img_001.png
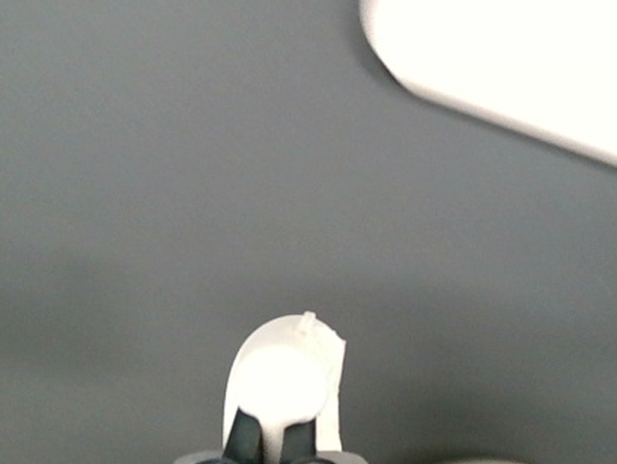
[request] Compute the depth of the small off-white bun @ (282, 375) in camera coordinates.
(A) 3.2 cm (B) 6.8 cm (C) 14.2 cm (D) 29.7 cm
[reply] C
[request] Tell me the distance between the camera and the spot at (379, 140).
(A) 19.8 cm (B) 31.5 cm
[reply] B
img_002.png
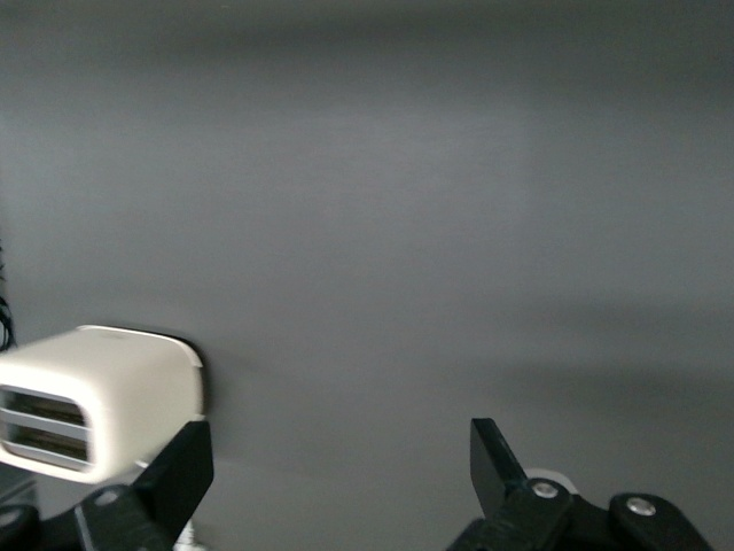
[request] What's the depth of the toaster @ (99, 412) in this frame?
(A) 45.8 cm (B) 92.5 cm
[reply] A
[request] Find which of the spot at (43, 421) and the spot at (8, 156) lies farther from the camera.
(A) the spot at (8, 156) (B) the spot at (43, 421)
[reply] A
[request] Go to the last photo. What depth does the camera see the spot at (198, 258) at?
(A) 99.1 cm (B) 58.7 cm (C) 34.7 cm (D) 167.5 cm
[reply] B
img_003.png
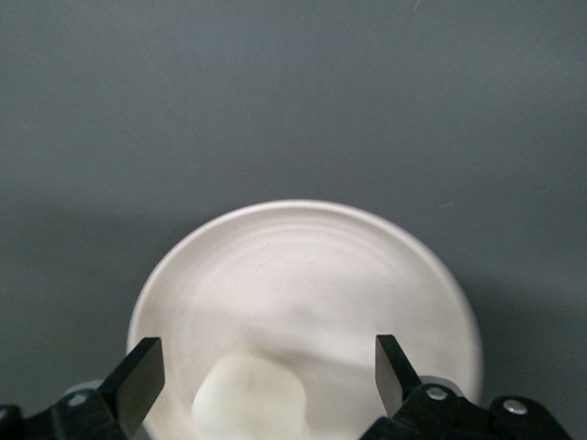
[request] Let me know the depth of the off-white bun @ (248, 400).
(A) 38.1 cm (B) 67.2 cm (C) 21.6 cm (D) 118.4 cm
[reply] C
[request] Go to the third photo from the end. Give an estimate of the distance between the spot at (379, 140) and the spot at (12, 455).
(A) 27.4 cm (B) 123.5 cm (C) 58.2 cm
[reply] A
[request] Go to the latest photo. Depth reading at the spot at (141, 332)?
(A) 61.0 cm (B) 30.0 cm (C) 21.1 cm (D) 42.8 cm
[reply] C
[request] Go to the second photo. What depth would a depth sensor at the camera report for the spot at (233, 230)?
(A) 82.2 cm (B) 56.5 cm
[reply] B
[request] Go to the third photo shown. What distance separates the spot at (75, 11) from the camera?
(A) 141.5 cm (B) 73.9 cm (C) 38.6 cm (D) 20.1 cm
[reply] D
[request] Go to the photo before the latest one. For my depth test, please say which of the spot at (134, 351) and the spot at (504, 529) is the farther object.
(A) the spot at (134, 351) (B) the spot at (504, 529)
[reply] A
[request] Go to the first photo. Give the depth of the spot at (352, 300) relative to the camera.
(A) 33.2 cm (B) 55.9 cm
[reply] A
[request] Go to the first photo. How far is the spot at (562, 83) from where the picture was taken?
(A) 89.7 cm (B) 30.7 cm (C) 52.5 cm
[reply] B
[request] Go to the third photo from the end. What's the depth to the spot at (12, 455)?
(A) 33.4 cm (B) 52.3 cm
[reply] A
